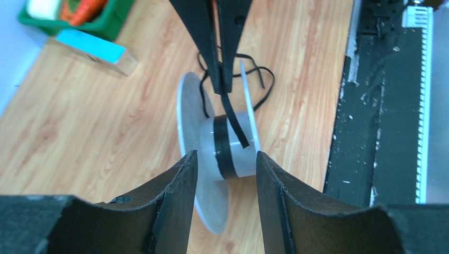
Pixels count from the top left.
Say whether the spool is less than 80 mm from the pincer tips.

No

